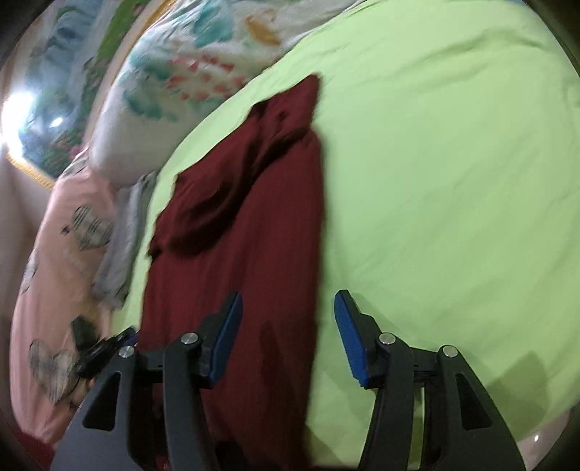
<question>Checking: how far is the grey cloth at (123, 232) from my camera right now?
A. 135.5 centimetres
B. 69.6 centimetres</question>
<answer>B. 69.6 centimetres</answer>
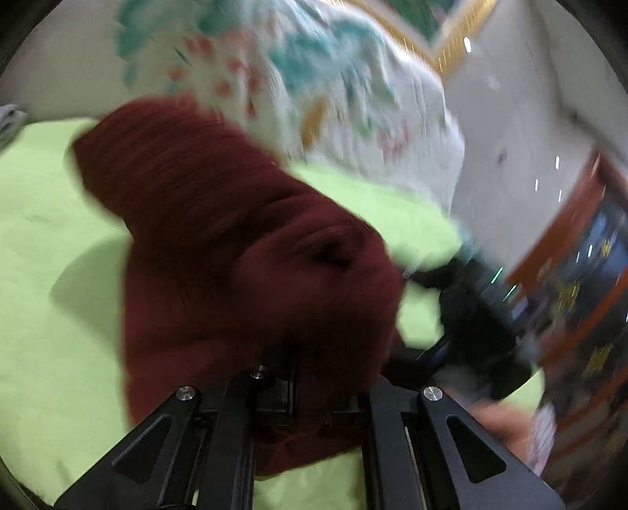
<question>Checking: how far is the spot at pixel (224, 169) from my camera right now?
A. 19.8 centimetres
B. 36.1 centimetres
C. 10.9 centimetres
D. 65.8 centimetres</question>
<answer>C. 10.9 centimetres</answer>
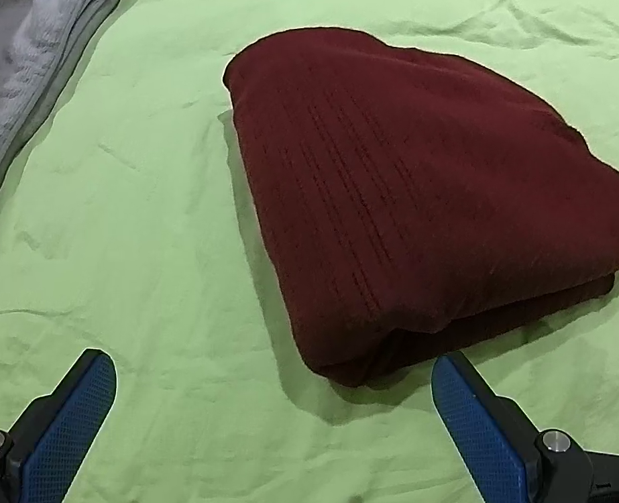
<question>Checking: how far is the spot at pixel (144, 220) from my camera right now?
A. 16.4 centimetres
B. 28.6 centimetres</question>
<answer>B. 28.6 centimetres</answer>
